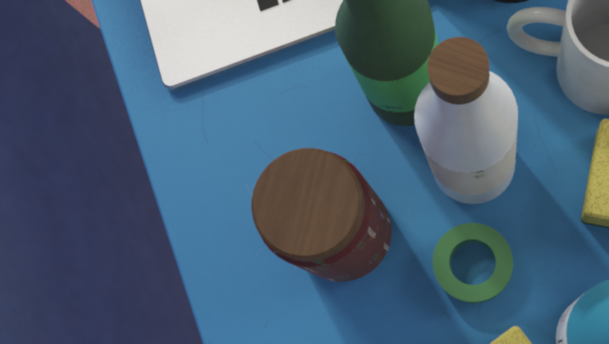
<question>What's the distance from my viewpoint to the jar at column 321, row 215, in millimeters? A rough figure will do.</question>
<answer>545 millimetres</answer>
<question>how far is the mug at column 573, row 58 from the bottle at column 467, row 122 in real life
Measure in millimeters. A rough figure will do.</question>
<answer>134 millimetres</answer>
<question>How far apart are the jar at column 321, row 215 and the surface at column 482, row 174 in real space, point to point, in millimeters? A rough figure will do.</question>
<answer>104 millimetres</answer>
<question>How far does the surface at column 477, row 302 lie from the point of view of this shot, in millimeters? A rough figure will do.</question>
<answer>640 millimetres</answer>
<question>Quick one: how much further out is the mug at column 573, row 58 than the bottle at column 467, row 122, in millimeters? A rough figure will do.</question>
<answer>93 millimetres</answer>
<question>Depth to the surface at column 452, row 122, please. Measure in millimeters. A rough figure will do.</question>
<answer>495 millimetres</answer>
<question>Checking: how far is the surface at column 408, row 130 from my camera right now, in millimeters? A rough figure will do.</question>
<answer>682 millimetres</answer>
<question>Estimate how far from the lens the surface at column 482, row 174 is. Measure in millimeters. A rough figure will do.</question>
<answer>561 millimetres</answer>
